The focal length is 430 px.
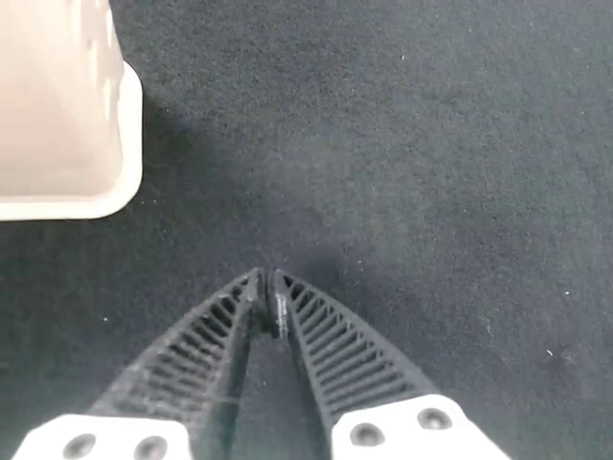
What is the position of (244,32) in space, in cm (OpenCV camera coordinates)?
(-2.6, -8.7, 19.8)

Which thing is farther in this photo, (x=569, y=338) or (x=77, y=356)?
(x=569, y=338)

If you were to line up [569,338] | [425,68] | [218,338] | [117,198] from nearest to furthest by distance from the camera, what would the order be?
[218,338]
[117,198]
[569,338]
[425,68]

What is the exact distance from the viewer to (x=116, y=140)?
14.0 cm

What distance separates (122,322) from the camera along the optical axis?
0.150 meters

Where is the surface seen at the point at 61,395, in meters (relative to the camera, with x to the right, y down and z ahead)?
(-0.077, 0.055, 0.140)

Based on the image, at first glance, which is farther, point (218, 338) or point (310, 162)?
point (310, 162)

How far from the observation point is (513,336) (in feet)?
0.574

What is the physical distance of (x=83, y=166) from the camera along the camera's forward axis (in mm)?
131

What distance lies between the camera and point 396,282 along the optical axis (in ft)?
0.567

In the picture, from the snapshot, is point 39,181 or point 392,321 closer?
point 39,181

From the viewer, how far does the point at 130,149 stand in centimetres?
16.4

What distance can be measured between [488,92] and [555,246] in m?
0.080

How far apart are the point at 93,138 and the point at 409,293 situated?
0.407 feet

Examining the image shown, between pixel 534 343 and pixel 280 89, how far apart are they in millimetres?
149

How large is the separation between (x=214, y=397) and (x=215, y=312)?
3.1cm

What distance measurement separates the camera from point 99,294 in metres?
0.151

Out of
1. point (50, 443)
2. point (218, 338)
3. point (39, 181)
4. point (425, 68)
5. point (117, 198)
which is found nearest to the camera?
point (50, 443)

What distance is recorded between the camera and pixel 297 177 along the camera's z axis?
0.589 feet

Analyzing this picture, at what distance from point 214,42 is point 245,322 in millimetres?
135

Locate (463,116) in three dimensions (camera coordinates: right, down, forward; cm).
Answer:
(7.6, -5.0, 20.6)

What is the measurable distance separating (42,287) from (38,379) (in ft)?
0.099

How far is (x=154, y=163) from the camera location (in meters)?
0.170
